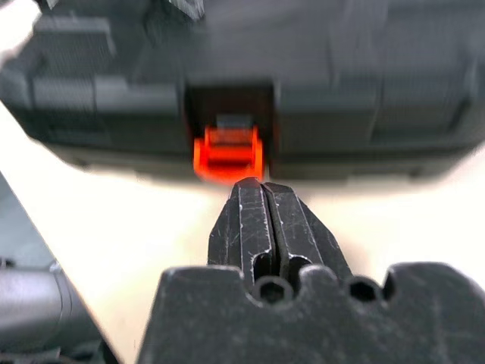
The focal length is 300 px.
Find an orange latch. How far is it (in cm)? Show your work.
Location: (228, 155)
Edges: (194, 155), (262, 156)
Span in pixels = √((262 − 194)² + (156 − 155)²) = 68 px
Actual span ≈ 2.9 cm
Distance = focal length × actual span ÷ span in pixels = 300 × 2.9 ÷ 68 = 12.8 cm
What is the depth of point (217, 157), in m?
0.128
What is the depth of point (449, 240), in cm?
13.1
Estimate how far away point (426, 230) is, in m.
0.134
